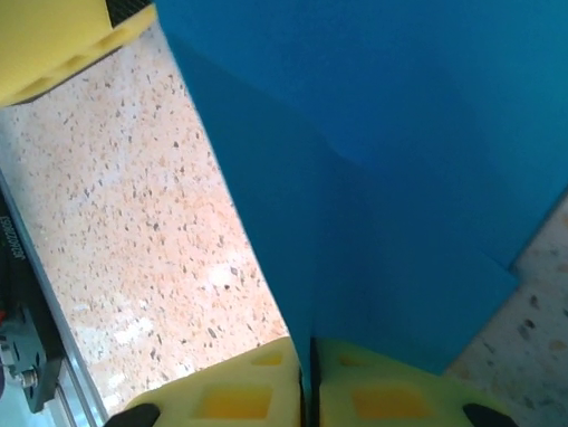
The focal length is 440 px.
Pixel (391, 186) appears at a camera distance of 9 cm.
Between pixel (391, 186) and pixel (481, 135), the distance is 2 cm.
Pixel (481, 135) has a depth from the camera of 8 cm.
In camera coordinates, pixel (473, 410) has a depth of 6 cm.
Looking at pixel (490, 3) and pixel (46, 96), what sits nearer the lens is pixel (490, 3).
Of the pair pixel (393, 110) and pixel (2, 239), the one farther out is pixel (2, 239).
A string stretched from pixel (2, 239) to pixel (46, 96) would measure 12 cm.
